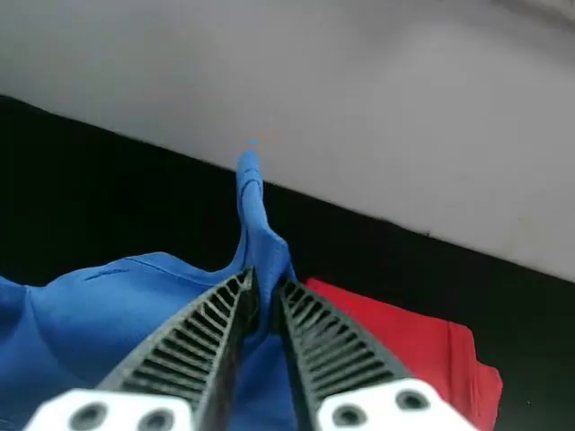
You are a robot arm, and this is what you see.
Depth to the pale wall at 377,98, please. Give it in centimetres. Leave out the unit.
34.4
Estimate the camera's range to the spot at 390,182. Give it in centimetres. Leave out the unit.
41.3
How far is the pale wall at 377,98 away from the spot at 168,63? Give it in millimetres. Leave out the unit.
189
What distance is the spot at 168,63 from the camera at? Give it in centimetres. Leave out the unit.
37.0
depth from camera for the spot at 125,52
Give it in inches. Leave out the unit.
14.7
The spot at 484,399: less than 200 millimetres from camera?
no
